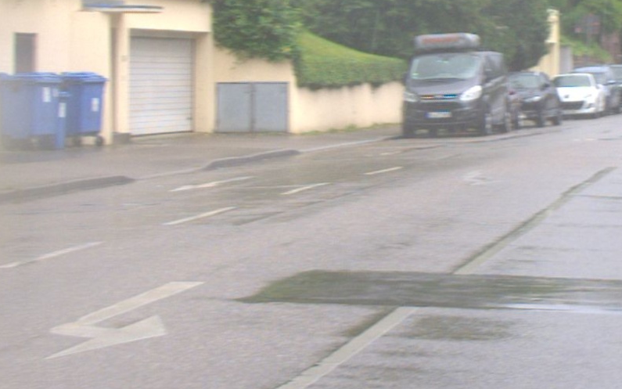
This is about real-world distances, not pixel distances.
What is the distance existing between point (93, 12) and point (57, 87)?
12.4 feet

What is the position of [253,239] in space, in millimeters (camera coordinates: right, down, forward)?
(-485, 380, 22519)

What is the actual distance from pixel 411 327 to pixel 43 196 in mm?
18295

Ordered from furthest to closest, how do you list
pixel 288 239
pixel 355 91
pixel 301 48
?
pixel 355 91, pixel 301 48, pixel 288 239

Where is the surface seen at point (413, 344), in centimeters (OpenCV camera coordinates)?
(55, 80, 1439)

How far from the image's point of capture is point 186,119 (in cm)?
5627

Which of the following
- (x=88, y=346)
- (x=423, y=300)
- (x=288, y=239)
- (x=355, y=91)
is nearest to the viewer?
(x=88, y=346)

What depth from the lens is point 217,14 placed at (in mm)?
57150

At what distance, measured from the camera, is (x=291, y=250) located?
2122cm

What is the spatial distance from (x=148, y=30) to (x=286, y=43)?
7.22 meters

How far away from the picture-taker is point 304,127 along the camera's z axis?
58.9 meters

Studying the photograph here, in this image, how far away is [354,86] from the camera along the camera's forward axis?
6309 cm

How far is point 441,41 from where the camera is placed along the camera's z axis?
6181 cm

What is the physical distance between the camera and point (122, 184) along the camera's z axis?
119ft

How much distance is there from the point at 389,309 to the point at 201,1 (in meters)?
39.9

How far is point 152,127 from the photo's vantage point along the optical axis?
2121 inches

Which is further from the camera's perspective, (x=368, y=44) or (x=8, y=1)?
(x=368, y=44)

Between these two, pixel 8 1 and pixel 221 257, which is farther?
pixel 8 1

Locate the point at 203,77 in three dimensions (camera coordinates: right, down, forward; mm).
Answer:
(-2327, -2493, 57524)

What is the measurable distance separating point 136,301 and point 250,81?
1671 inches

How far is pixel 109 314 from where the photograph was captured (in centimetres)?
1583

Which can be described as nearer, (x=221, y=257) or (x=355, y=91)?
(x=221, y=257)

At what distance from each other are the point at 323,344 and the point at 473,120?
45845 mm
